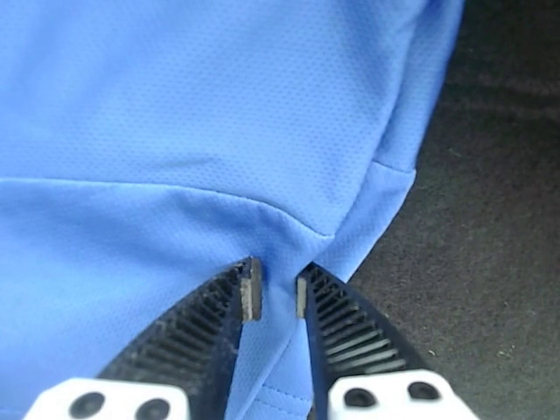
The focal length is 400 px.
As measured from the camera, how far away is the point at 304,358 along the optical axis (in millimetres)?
138

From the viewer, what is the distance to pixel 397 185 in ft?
0.403

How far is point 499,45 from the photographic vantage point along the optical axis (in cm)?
11.5

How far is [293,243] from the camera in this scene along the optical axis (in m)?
0.123

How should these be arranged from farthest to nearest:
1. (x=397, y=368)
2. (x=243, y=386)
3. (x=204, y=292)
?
(x=243, y=386)
(x=204, y=292)
(x=397, y=368)

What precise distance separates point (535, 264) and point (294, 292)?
8.3 cm

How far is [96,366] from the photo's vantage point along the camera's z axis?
143 millimetres

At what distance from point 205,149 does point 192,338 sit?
0.176ft

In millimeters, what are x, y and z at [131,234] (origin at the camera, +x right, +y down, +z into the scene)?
(-46, 10, 128)

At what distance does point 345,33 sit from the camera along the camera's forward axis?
0.351 ft

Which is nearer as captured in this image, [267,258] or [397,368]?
[397,368]

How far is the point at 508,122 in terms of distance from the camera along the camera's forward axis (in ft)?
0.399

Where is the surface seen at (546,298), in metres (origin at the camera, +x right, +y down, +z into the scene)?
(0.095, 0.033, 0.140)

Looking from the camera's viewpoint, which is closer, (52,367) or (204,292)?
(204,292)

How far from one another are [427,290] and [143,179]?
0.336 feet

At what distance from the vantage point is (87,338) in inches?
5.50

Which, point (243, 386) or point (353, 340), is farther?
point (243, 386)

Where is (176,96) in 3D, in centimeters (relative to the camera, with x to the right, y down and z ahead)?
(-2.9, -3.1, 11.5)

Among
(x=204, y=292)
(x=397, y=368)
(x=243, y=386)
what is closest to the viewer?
(x=397, y=368)

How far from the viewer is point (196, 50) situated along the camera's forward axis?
0.111 meters

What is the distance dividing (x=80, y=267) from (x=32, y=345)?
0.121ft

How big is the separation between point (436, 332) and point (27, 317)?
145mm

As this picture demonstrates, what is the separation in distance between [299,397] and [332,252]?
0.057 m
